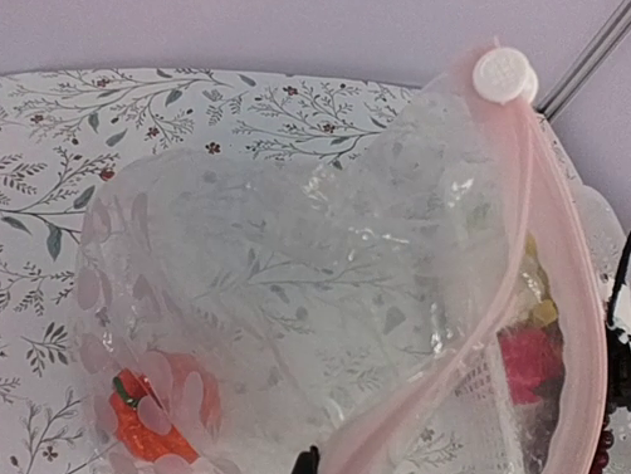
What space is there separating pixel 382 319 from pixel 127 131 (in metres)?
0.331

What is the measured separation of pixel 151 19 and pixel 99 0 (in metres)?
0.068

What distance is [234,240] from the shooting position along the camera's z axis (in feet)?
1.282

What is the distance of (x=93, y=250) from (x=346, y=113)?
346 millimetres

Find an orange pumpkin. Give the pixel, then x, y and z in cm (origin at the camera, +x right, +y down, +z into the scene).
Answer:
(155,414), at (-11.1, 12.2, 26.5)

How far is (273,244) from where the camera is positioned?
402mm

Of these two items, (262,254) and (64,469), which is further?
(262,254)

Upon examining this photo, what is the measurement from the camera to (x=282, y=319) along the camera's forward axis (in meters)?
0.366

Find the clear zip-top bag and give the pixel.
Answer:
(299, 269)

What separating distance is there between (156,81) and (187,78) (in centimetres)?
4.0

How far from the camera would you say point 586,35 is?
587 millimetres

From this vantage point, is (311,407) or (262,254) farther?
(262,254)

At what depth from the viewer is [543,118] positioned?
0.700m

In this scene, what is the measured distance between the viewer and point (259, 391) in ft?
1.062

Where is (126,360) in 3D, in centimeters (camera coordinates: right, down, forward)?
(-14.5, 9.3, 29.6)

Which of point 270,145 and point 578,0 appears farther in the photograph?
point 578,0

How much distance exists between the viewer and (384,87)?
58.7 cm

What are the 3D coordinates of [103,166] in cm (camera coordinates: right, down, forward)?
(-21.6, -7.3, 39.9)

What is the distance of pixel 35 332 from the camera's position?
0.301 meters

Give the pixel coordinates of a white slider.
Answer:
(504, 74)
